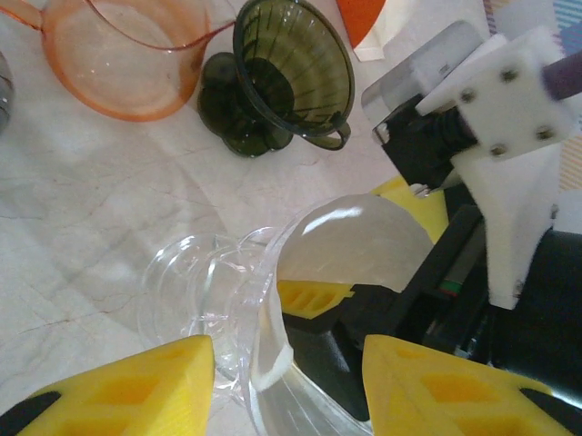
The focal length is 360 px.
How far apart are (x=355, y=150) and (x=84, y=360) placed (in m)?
0.310

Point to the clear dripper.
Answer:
(186, 291)

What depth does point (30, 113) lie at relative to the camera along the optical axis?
0.229 metres

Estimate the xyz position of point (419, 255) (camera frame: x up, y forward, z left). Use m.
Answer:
(-0.016, 0.158, -0.060)

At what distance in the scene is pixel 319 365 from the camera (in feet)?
0.438

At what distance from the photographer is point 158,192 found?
0.268 m

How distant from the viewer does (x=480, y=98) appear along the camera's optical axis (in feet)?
0.271

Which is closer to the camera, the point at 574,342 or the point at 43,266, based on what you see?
the point at 574,342

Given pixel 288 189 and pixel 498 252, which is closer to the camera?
pixel 498 252

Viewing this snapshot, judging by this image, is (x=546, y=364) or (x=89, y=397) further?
(x=546, y=364)

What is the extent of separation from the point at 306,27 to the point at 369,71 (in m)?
0.169

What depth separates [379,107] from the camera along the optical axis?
0.101m

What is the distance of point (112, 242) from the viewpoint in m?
0.246

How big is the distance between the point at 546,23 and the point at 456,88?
28.18 inches

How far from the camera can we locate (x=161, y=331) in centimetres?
25.7

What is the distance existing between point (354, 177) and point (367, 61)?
14.8 cm

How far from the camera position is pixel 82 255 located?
235 millimetres

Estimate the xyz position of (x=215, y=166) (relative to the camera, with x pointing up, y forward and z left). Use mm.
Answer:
(44, 296, 59)
